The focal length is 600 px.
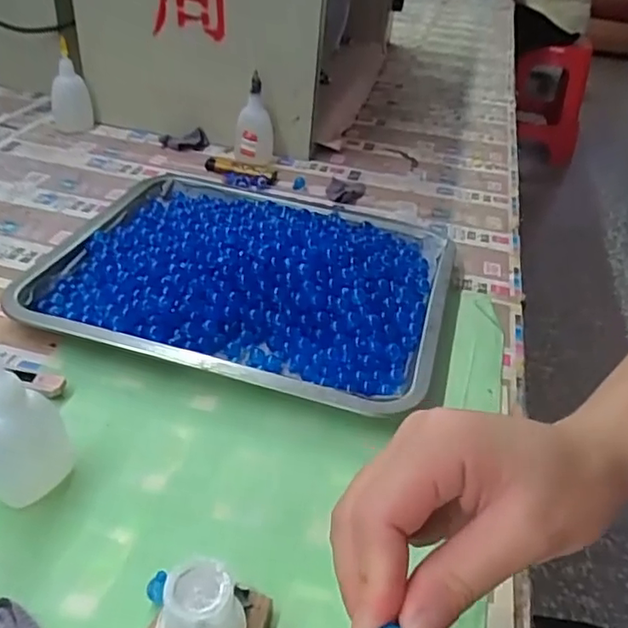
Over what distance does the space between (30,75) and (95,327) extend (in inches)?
24.10

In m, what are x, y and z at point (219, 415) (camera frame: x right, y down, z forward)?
(-0.059, 0.064, 0.379)

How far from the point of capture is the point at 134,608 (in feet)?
0.938

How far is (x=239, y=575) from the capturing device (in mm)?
305

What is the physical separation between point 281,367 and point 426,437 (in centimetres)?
23.4

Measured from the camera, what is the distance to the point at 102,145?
73.4 cm

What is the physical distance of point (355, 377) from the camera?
1.345ft

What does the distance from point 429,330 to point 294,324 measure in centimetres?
9.9

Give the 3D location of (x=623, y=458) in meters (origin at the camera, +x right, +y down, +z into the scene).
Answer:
(0.109, 0.051, 0.213)

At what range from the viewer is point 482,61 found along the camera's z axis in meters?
1.253

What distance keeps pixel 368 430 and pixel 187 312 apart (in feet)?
0.519

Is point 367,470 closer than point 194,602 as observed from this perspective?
Yes

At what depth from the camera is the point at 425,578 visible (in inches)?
7.15

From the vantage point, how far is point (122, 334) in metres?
0.411

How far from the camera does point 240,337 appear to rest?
438 millimetres

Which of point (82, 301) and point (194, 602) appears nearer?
point (194, 602)

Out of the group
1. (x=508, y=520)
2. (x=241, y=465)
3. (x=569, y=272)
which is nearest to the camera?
(x=508, y=520)

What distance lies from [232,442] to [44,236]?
310 mm

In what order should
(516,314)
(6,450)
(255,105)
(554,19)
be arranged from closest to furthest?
(6,450) < (516,314) < (255,105) < (554,19)

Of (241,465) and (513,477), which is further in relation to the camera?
(241,465)

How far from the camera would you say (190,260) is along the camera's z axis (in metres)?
0.466

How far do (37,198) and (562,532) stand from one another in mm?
589

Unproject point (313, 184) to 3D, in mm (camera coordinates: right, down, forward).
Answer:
(0, -147, 682)
